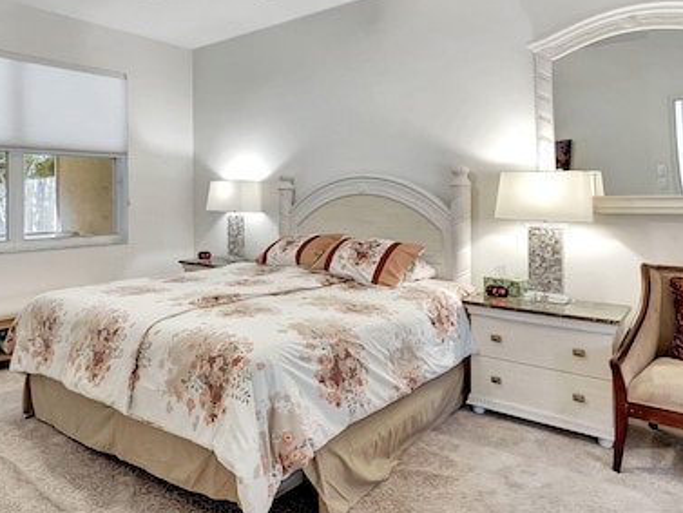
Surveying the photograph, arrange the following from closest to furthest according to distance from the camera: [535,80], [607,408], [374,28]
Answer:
1. [607,408]
2. [535,80]
3. [374,28]

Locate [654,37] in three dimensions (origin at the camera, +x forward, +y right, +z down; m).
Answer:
(2.98, 1.73, -1.22)

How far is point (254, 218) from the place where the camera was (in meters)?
5.03

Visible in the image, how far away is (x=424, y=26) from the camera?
12.4ft

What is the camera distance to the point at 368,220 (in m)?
4.13

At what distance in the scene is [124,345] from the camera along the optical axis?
2.40 metres

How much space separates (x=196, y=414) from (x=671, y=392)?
199 cm

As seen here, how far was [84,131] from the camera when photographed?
4581 mm

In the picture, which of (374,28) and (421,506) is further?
(374,28)

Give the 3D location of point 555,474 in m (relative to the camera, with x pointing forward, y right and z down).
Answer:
(2.61, 0.96, 0.97)

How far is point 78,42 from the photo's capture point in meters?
4.41

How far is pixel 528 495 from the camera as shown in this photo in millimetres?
2433

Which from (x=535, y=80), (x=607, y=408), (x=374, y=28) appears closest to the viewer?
(x=607, y=408)

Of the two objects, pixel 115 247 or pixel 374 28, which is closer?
pixel 374 28

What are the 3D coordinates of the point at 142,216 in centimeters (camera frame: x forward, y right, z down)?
(506, -192, -39)

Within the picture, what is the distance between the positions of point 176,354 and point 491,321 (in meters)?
1.81

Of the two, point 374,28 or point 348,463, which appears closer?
point 348,463

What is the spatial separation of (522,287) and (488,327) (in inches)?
13.1

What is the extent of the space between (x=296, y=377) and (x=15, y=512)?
1.29 m

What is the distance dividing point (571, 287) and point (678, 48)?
4.72ft

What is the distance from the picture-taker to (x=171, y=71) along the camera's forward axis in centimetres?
521

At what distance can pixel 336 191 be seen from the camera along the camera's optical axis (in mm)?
4309

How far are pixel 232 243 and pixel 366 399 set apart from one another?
10.1ft
